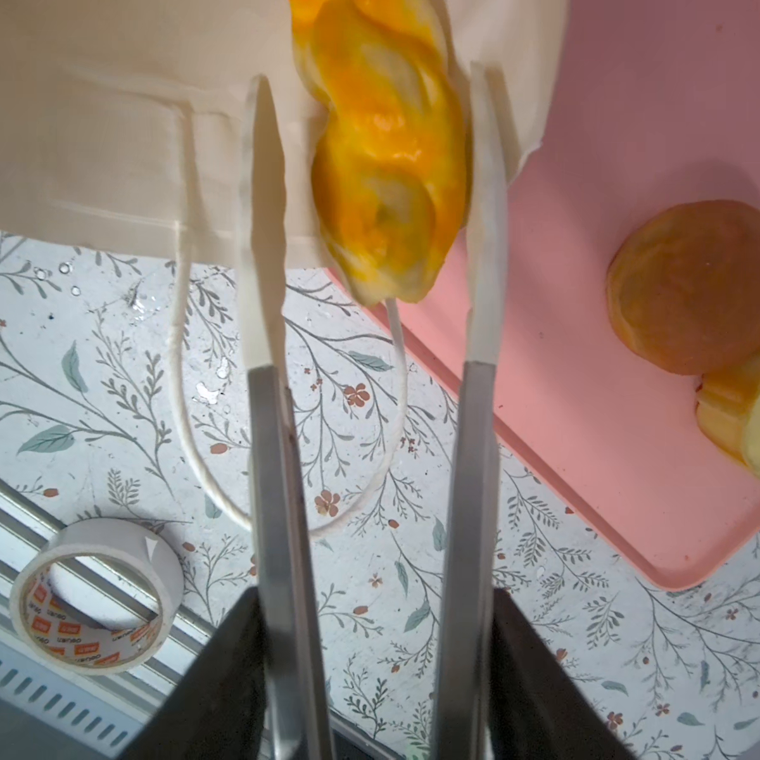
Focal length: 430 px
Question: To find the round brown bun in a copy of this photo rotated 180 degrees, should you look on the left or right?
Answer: left

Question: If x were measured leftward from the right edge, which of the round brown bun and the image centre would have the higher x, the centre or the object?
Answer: the centre

